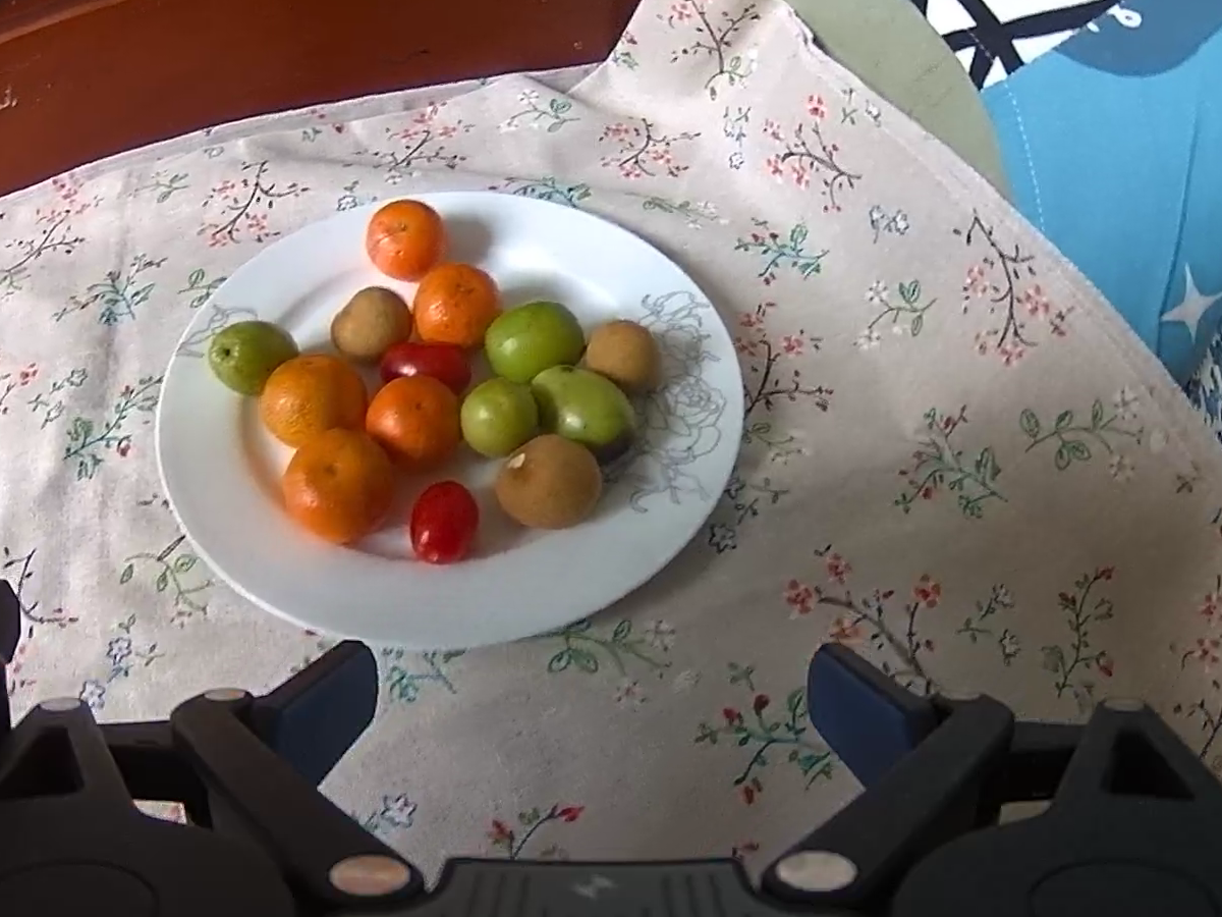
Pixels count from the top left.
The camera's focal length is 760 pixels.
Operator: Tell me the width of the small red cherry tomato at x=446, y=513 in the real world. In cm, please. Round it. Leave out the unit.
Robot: 2
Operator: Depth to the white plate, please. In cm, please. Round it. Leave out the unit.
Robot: 21
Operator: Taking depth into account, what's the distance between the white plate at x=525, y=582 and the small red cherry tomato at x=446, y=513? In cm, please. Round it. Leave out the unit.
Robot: 3
